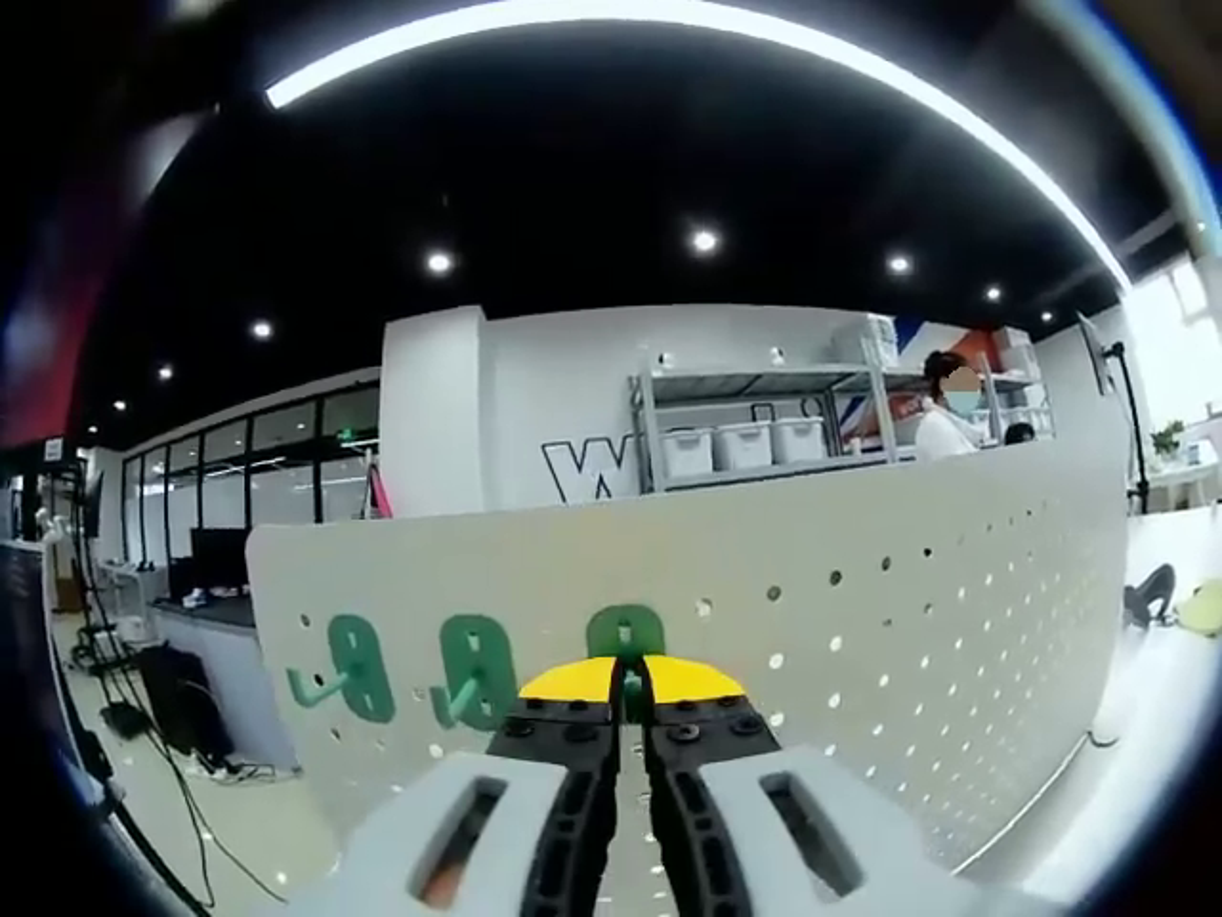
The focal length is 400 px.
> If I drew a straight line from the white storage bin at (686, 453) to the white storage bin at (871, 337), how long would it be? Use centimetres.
~162.3 cm
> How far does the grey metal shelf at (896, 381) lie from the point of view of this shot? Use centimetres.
~235.1 cm
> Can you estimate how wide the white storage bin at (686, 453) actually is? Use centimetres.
~25.7 cm
